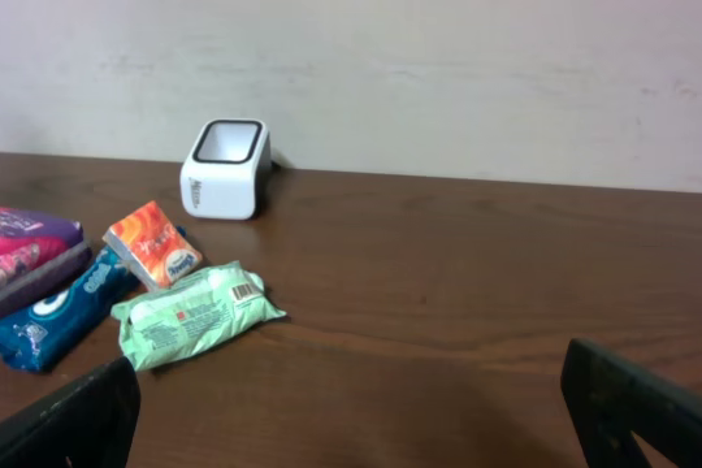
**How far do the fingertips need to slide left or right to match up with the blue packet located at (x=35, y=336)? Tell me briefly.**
Roughly 221 mm left for the blue packet.

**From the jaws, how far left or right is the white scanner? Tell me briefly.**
Something like 129 mm left.

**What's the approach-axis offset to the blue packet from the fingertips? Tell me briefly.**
171 mm in the pointing direction.

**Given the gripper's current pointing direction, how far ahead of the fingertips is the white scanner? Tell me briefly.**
Close to 386 mm.

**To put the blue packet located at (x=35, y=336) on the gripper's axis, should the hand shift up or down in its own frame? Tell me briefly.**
You'd move down.

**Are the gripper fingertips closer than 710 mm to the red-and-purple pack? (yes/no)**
yes

